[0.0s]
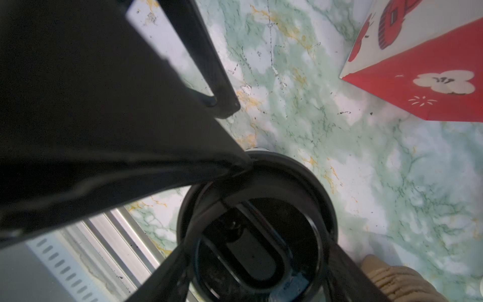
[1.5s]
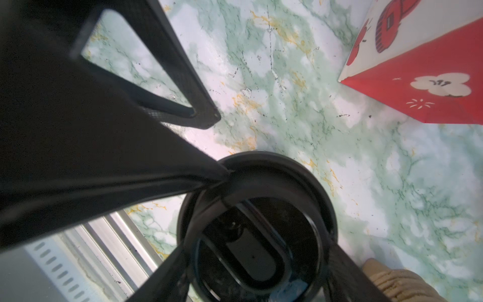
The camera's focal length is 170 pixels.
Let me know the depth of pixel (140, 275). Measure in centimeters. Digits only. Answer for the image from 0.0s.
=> 22.4
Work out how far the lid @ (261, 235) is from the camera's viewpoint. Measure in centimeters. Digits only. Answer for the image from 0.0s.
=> 7.8
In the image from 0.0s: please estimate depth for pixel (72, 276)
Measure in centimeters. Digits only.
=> 22.3
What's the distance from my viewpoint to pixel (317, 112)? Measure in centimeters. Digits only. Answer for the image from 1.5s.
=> 19.2
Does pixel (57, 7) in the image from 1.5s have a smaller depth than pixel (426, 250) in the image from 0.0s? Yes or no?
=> Yes
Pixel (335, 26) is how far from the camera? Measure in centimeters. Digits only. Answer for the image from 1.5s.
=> 18.1
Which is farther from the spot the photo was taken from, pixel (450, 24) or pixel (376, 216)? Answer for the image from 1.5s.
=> pixel (376, 216)
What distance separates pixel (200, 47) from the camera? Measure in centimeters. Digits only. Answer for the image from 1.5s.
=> 18.5
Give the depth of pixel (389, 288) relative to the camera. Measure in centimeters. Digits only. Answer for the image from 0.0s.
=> 15.6
